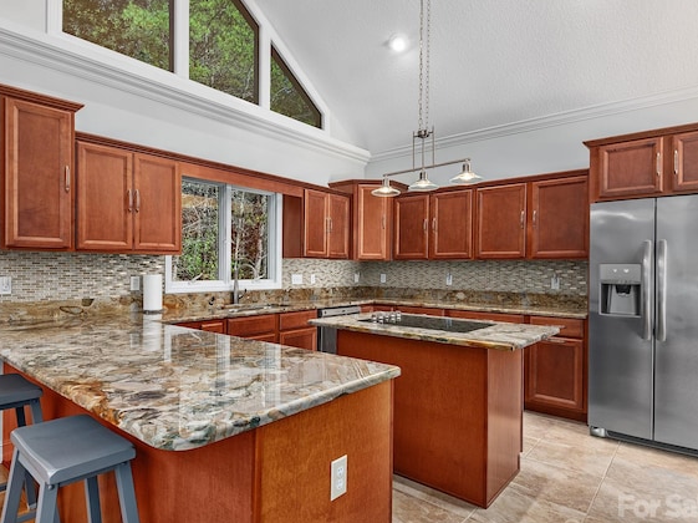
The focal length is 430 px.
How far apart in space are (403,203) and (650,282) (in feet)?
9.34

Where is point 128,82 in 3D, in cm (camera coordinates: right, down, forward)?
(-185, -149, 364)

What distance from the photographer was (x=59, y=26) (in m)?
3.24

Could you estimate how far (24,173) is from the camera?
8.85 feet

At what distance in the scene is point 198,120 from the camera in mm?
4215

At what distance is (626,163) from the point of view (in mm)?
3334

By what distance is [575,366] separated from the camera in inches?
146

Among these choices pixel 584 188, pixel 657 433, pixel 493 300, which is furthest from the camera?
pixel 493 300

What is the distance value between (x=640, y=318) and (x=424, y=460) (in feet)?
6.51

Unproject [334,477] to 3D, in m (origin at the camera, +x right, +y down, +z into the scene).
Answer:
(-0.05, 0.69, 1.37)

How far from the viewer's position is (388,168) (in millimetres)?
5962

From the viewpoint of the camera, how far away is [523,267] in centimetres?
469

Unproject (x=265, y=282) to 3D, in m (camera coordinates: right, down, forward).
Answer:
(-0.95, 0.24, 4.90)

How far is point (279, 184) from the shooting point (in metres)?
4.62

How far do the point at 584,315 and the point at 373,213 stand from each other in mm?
2636

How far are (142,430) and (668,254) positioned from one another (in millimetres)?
3508

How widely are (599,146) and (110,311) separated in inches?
163

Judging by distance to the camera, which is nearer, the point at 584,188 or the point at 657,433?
the point at 657,433

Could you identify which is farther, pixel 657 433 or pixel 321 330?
pixel 321 330

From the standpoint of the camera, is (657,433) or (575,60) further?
(575,60)

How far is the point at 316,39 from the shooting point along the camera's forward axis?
4869 mm

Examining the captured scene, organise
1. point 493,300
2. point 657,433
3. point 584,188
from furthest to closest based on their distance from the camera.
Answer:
point 493,300 → point 584,188 → point 657,433

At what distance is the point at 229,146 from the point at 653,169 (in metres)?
3.76
